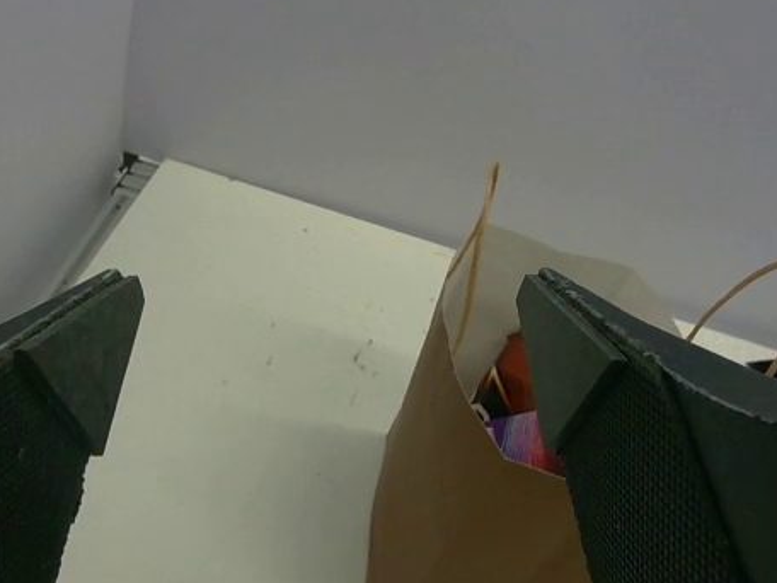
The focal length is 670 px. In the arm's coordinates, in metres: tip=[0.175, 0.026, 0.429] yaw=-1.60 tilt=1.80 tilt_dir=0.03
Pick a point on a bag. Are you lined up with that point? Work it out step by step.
Bag: at (467, 512)
Where the gripper would land if lowered straight down: below the picture
Offset right in the picture ≈ 0.125 m
Offset up in the picture ≈ 0.090 m
Picture right, in the arm's axes = (cos(yaw), sin(yaw)) = (cos(-1.60), sin(-1.60)) = (-0.029, -1.000)
Picture up, in the arm's axes = (-sin(yaw), cos(yaw)) = (1.000, -0.029)
Move = offset right × picture right + offset up × picture up = 0.125 × (-0.029, -1.000) + 0.090 × (1.000, -0.029) = (0.086, -0.128) m
New position = tip + move = (0.175, 0.026) + (0.086, -0.128) = (0.261, -0.102) m
Length of the move = √(0.086² + (-0.128)²) = 0.154 m
Lined up (within 0.02 m)? 0.154 ≥ 0.02, so no
